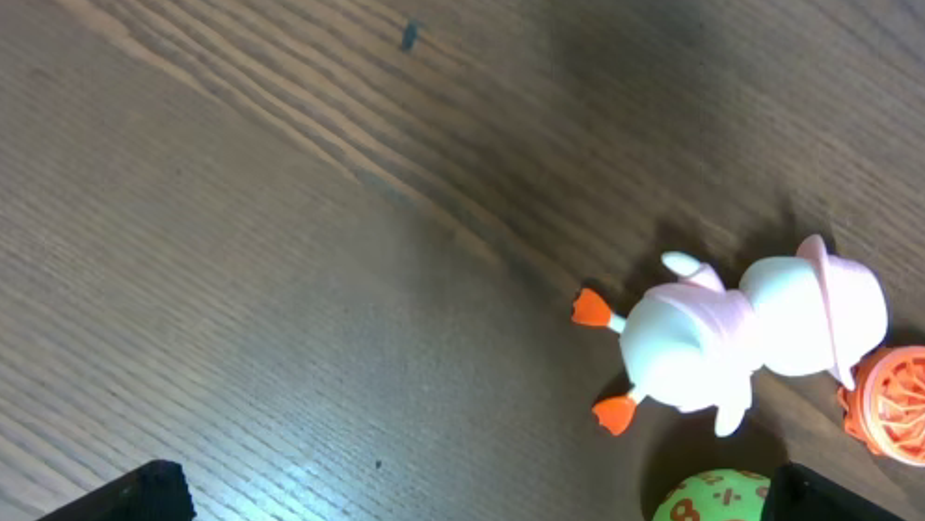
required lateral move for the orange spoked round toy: Right.
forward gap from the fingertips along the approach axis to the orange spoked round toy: 141 mm.
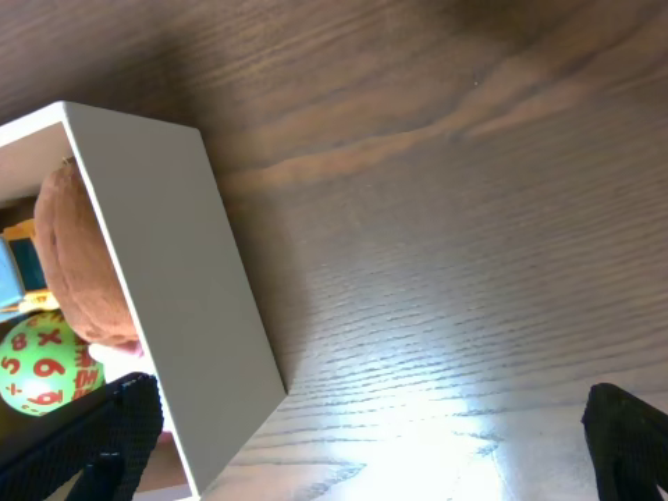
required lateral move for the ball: Left.
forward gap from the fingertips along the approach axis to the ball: 141 mm.
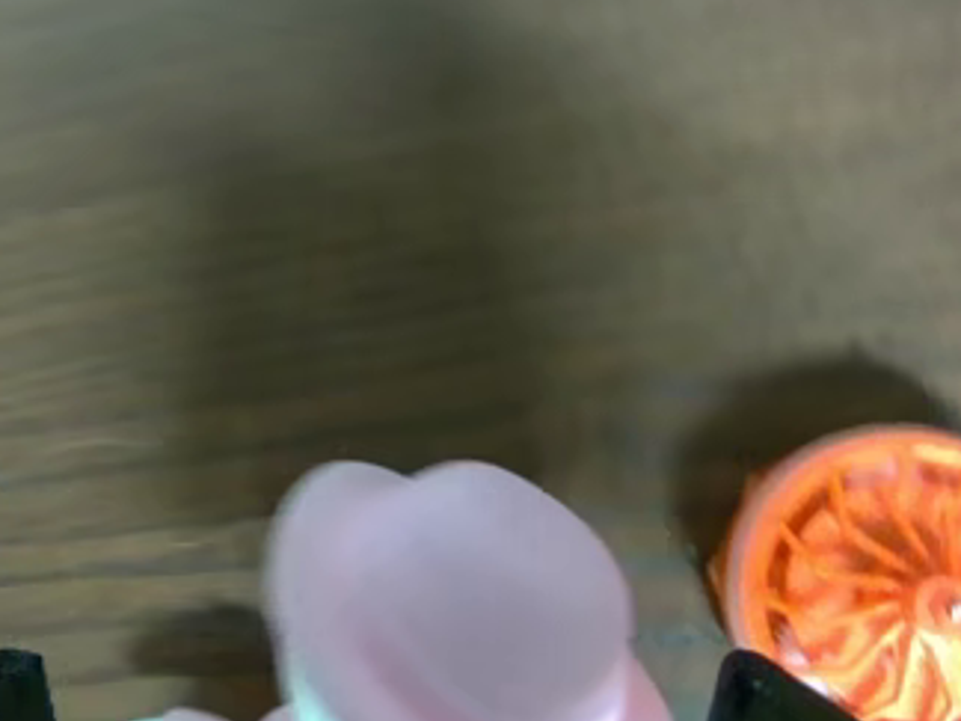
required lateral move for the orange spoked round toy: Right.
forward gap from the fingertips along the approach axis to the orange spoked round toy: 43 mm.
